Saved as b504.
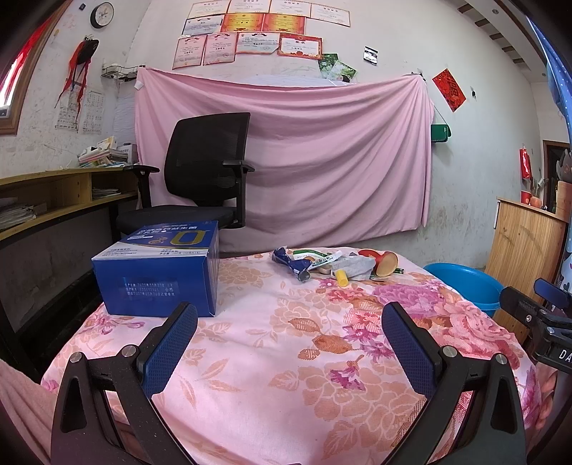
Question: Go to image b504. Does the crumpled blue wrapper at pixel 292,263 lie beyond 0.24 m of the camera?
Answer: yes

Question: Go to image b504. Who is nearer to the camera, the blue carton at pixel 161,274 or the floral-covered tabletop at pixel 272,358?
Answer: the floral-covered tabletop

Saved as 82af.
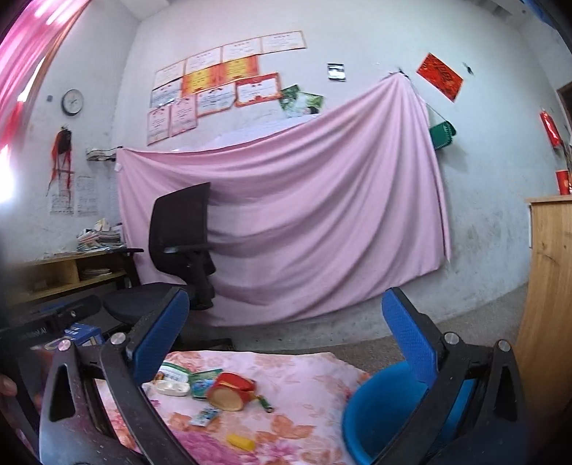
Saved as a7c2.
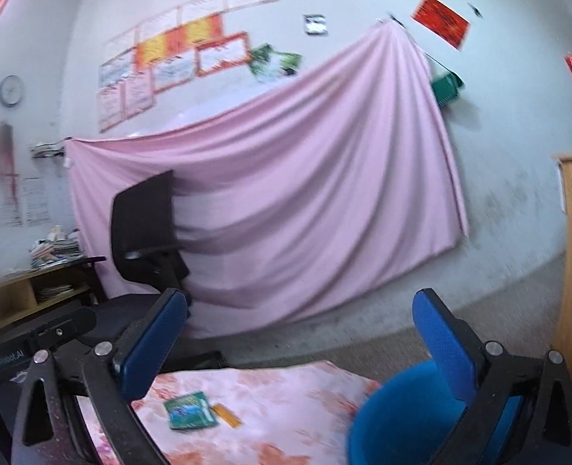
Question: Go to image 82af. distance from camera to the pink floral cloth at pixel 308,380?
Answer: about 0.290 m

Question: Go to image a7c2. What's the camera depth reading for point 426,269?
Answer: about 1.116 m

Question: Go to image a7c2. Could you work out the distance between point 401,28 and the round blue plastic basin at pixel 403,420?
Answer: about 1.543 m

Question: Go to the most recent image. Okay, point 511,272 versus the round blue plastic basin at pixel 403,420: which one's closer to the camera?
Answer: the round blue plastic basin at pixel 403,420

